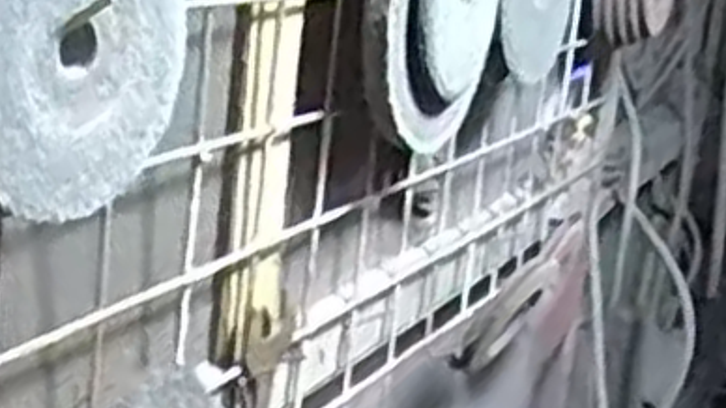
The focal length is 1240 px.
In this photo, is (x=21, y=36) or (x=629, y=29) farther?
(x=629, y=29)

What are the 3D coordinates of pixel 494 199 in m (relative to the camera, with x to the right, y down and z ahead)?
(0.083, -0.003, 0.784)

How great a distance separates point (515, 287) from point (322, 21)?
288 mm

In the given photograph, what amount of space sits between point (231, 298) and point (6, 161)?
0.675 ft

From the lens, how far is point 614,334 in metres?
1.506

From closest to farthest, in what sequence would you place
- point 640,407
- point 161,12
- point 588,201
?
1. point 161,12
2. point 588,201
3. point 640,407

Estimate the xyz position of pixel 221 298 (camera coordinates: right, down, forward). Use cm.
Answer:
(-6.0, 4.0, 52.8)

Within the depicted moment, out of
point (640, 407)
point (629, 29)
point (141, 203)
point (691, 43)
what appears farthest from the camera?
point (640, 407)

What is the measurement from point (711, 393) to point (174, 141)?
1.648 metres

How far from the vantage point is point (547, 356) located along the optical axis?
1011 mm

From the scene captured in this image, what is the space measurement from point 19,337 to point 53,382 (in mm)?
23

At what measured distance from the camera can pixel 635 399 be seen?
1.506 meters

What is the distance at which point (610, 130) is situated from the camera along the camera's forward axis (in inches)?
38.42

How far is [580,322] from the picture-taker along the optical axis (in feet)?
3.395

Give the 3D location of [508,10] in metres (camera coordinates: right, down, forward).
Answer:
(0.078, -0.104, 0.660)

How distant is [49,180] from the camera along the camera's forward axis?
1.148ft

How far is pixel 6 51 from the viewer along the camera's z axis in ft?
1.070

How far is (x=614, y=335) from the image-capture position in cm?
150.7

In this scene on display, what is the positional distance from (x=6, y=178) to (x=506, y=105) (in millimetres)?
476

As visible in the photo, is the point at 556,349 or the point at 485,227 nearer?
the point at 485,227

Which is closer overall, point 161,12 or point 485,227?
point 161,12

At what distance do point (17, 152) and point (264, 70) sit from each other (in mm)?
184

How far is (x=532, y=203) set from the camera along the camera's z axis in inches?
33.28
